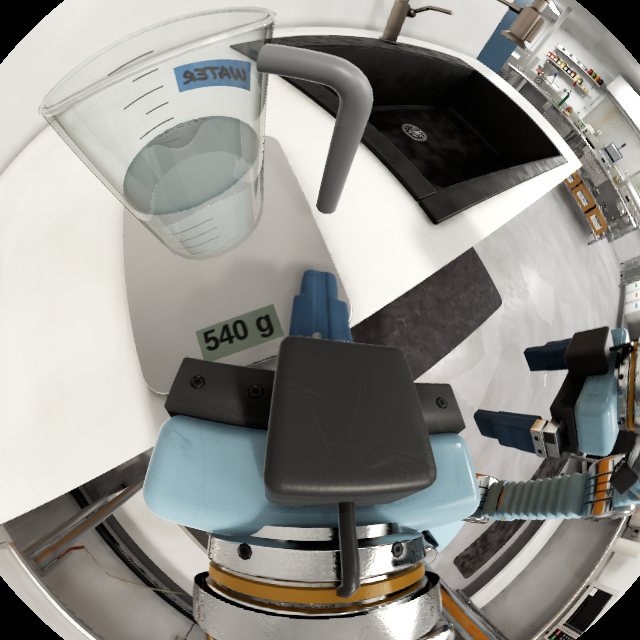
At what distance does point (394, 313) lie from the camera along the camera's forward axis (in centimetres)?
118.2

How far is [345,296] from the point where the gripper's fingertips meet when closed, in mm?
32

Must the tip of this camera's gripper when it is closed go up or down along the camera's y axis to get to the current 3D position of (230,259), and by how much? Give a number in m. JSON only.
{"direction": "up", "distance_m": 0.026}

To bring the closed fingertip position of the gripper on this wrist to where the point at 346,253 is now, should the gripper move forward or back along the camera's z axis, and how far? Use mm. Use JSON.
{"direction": "forward", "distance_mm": 51}

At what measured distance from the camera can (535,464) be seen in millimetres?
1160

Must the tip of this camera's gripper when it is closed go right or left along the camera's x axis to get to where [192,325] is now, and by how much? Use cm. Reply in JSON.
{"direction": "left", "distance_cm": 8.9}

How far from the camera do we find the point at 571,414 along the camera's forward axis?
9.2cm

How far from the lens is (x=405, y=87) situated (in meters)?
0.518

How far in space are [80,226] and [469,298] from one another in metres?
1.600

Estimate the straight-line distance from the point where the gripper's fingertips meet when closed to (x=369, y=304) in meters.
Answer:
0.063

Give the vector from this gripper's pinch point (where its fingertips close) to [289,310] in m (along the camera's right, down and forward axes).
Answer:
(-0.019, 0.013, 0.016)

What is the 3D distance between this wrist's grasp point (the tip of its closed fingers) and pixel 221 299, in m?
0.069

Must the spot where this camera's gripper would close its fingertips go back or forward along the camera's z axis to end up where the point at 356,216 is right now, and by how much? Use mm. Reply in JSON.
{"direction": "forward", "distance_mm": 60}

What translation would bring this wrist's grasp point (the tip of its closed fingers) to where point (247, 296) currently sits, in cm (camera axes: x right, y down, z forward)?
(-5.0, 0.3, 1.4)

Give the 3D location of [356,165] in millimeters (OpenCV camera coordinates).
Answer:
(40, -169, 231)

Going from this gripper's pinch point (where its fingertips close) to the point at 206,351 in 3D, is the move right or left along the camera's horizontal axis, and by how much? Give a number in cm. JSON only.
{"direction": "left", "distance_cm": 7.7}

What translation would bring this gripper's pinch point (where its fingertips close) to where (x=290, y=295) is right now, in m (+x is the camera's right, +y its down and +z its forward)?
(-0.019, 0.002, 0.018)

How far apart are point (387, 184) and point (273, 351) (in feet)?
0.682

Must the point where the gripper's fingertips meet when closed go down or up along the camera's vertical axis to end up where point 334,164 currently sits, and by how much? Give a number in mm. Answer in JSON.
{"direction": "up", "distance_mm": 58}

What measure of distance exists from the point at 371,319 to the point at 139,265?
1.072 meters
